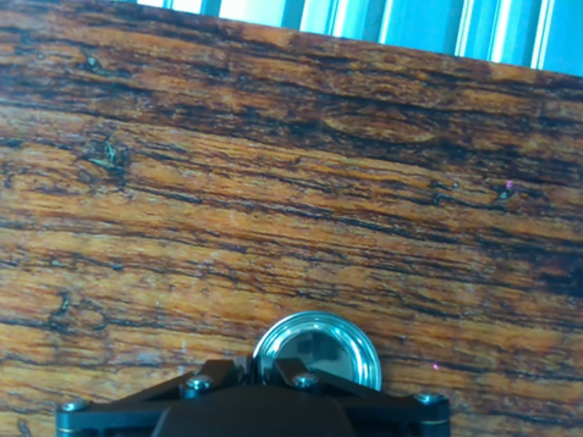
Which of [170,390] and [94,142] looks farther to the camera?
[94,142]

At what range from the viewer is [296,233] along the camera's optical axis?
273 mm

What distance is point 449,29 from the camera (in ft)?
0.918

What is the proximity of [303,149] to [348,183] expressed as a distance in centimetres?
2.8

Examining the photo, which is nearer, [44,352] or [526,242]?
[44,352]

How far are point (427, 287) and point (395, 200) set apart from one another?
4.6cm

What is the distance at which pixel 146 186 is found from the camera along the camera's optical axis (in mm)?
266

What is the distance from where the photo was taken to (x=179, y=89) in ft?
0.878

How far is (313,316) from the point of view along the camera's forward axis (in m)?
0.246

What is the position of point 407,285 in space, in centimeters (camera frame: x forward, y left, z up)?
(27.7, -5.7, -3.3)

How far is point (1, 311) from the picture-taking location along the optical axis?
0.854 ft

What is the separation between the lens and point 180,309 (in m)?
0.268

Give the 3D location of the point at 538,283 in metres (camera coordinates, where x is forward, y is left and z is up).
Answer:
(0.283, -0.123, -0.032)

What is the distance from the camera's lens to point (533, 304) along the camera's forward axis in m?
0.283

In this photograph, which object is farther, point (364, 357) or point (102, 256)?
point (102, 256)

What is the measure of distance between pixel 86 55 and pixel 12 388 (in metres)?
0.165

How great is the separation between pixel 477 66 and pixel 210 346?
191 millimetres
